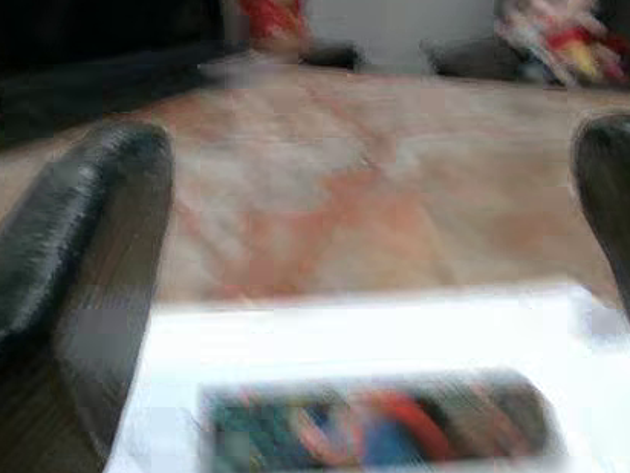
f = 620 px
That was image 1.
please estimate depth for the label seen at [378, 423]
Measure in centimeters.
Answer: 25.0 centimetres
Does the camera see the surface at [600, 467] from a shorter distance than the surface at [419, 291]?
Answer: yes
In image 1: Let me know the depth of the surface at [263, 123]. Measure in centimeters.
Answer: 73.3 centimetres
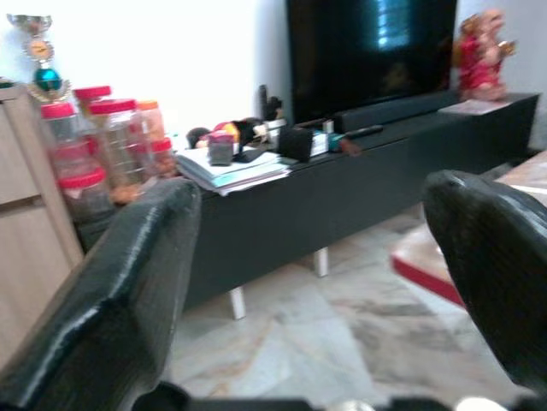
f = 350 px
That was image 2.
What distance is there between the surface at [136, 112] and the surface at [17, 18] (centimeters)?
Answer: 41.4 centimetres
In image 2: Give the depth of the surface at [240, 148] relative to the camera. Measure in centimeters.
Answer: 100.3 centimetres
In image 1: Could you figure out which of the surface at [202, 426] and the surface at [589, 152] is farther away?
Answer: the surface at [202, 426]
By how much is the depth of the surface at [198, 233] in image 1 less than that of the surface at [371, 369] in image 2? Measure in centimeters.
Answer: 56.9 centimetres
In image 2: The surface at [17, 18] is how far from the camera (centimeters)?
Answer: 91.8 centimetres
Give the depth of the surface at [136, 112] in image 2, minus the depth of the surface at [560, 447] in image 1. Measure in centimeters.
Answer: 63.9 centimetres
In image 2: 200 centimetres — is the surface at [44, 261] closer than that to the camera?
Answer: yes
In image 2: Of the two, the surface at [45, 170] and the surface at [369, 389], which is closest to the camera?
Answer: the surface at [45, 170]
